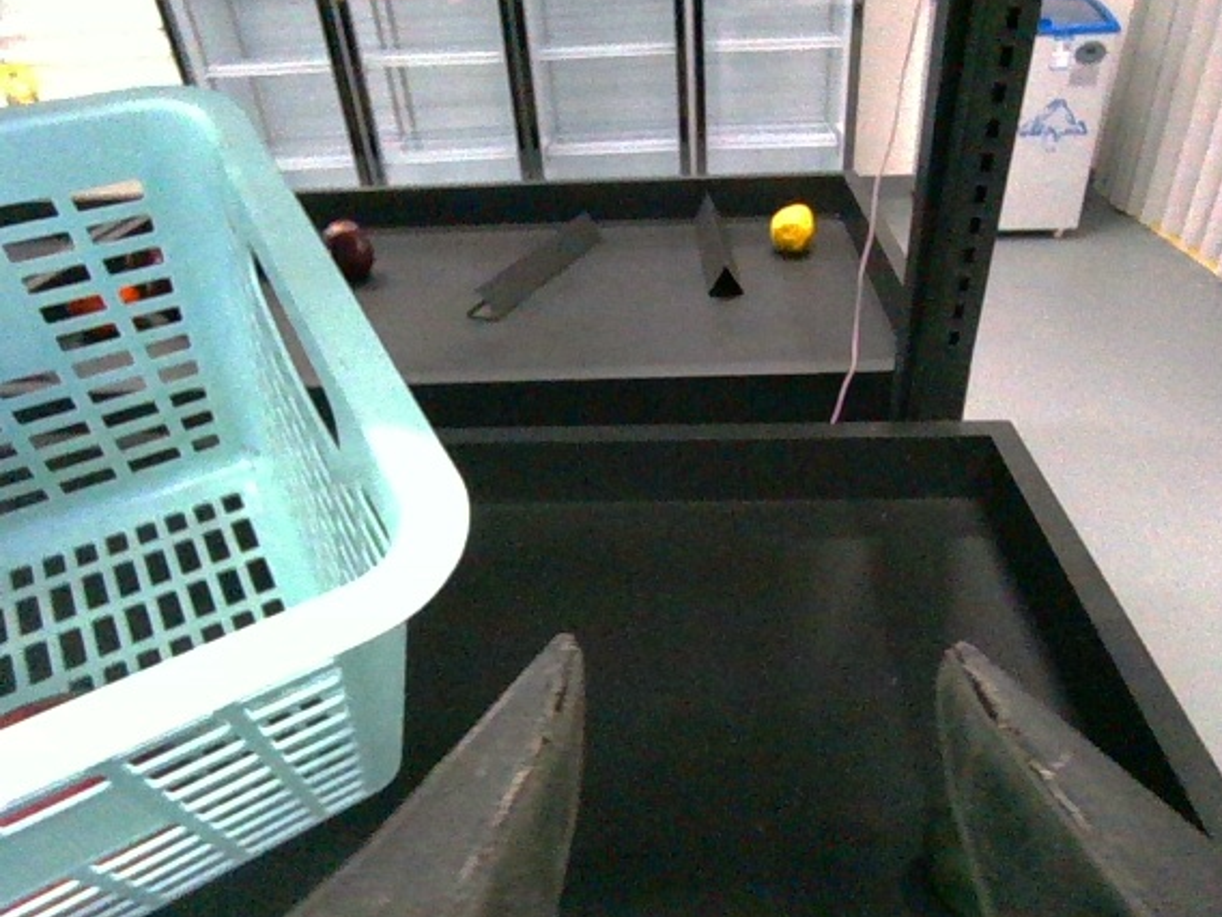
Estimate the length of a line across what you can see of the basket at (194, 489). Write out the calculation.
Real size ≈ 28.4 cm
Opposite edges: (234, 104), (234, 866)
Size in pixels = 866 − 104 = 762 px
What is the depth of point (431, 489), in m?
0.216
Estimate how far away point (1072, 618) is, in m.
0.610
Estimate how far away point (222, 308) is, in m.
0.377
